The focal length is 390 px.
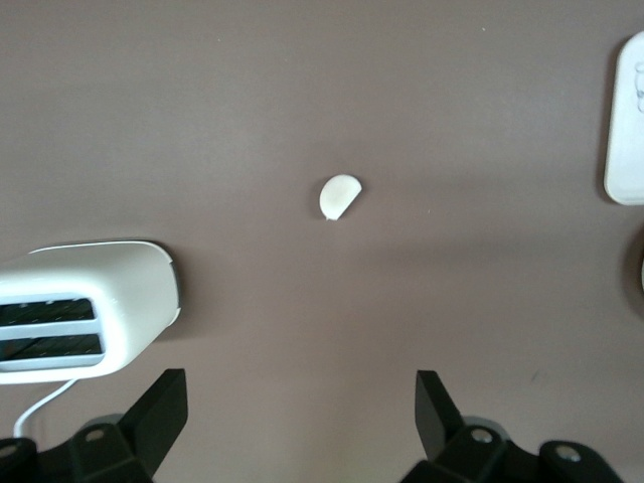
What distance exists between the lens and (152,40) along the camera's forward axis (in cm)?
50.6

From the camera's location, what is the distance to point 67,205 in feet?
1.82

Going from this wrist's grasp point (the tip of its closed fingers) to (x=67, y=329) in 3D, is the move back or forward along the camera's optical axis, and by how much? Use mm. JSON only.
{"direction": "forward", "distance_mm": 271}

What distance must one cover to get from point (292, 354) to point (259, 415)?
120 millimetres

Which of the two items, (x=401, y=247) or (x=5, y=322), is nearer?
(x=5, y=322)

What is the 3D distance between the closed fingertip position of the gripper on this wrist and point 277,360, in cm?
45.9

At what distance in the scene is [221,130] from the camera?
53.0 cm

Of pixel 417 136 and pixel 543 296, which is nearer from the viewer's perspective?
pixel 417 136

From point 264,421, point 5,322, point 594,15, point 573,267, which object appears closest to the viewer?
point 5,322

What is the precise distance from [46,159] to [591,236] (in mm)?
782

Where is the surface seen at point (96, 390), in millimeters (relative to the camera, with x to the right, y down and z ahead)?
(-366, 232, 618)

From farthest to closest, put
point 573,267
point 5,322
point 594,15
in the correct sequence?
1. point 573,267
2. point 594,15
3. point 5,322

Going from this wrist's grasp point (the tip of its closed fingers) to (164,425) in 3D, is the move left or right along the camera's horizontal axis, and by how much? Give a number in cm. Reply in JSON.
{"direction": "left", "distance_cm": 4.4}

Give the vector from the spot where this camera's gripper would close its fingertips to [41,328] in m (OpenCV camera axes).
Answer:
(-0.308, 0.031, 0.270)

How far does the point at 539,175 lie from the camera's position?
542 millimetres

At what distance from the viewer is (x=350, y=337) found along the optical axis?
23.41 inches

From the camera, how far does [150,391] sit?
0.13 metres

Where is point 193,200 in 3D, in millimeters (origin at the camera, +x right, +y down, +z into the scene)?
(-186, -64, 551)

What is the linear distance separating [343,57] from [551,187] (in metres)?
0.34

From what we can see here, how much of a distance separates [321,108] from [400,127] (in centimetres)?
11.1

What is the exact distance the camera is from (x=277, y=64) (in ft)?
1.68

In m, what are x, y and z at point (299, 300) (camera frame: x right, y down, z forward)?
(-0.038, 0.081, 0.582)

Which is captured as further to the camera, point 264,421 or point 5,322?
point 264,421

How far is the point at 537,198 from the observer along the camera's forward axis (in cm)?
54.9

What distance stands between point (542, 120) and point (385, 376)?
43.4 centimetres

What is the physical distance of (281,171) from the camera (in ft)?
1.78

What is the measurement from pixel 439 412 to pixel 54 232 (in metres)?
0.62
